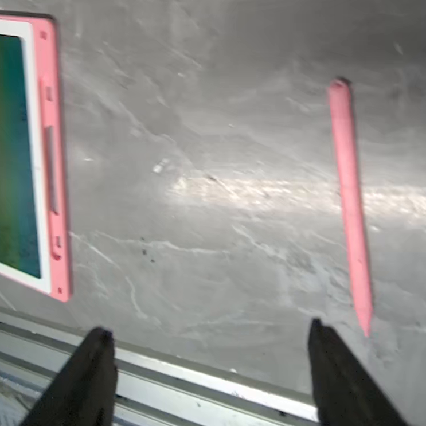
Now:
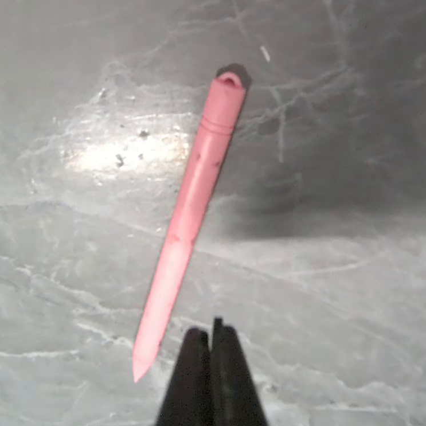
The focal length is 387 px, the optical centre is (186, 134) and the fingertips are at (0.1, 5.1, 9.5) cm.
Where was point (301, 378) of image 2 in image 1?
[394, 297]
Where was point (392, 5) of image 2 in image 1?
out of view
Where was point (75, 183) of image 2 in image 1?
[259, 122]
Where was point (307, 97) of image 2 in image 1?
[422, 77]
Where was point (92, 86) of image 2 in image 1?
[285, 61]
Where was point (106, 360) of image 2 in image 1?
[247, 262]
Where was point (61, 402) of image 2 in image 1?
[205, 295]
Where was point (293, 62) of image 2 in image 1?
[415, 54]
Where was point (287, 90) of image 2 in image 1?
[409, 71]
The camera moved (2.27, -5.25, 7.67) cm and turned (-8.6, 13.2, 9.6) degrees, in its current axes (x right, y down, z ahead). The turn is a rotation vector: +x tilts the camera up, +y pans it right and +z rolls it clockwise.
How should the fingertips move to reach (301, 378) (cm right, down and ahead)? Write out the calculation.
Match in image 1: (394, 297)
Lens distortion: small
Without the rotation = (394, 297) rotated by (8.6, -13.2, -9.6) degrees = (300, 196)
Parallax in y = 196 - 378 = -182 px
Pixels from centre = 196 - 134 = 62 px
Depth = (focal length * move down - pixels from centre * move ahead) / parallax = (387 * (-5.25) - 62 * 7.67) / (-182) = (-2031.75 - 475.54) / (-182) = -2507.29 / (-182) = 13.8 cm
Right of the camera ≈ 4.1 cm
Down from the camera ≈ 8.2 cm
Offset = (right, down, depth) - fingertips = (4.1, 8.2, 13.8) - (0.1, 5.1, 9.5) = (4.0, 3.1, 4.3) cm
Between the fingers? no
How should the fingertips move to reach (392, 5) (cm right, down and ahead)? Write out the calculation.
Match in image 1: out of view, so can't triangulate
Depth by eye ≈ 8.8 cm
Right of the camera ≈ 4.7 cm
Down from the camera ≈ -2.7 cm
Offset = (right, down, depth) - fingertips = (4.7, -2.7, 8.8) - (0.1, 5.1, 9.5) = (4.6, -7.8, -0.7) cm
Between the fingers? no
